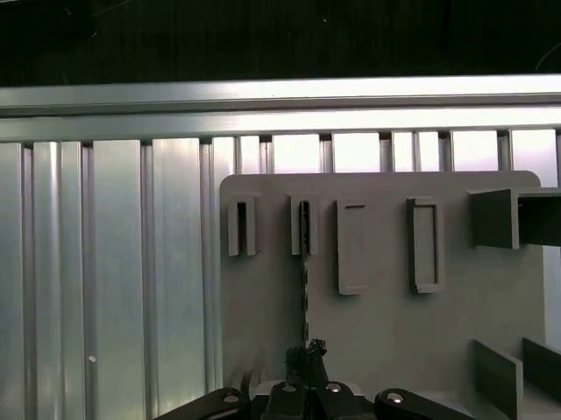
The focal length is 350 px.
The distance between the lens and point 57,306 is 23 centimetres.
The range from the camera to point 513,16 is 106 centimetres.
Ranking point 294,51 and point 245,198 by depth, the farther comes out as point 294,51.
